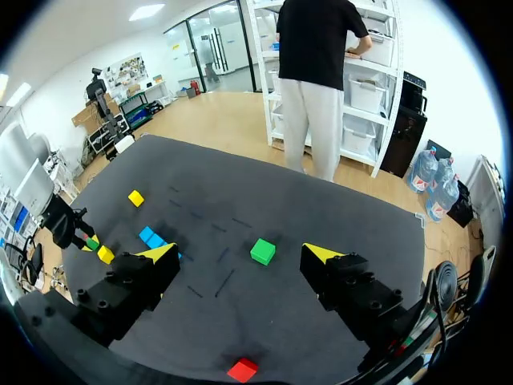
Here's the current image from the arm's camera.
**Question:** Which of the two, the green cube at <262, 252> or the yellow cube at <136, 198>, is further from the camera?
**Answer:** yellow cube

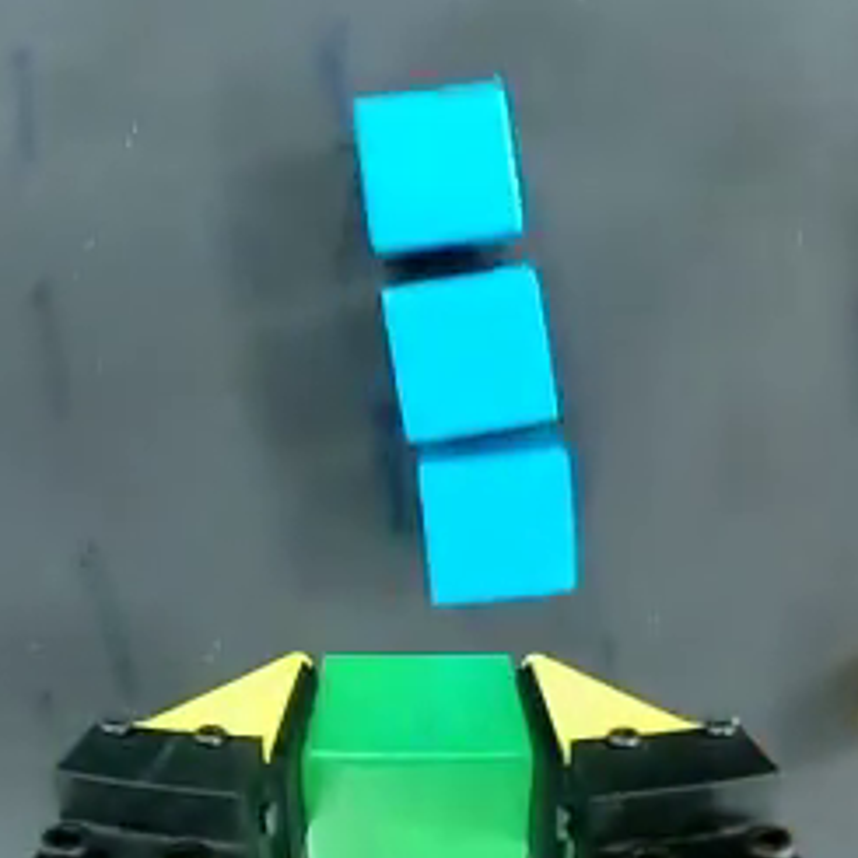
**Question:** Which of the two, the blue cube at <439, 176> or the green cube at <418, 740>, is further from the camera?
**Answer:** blue cube

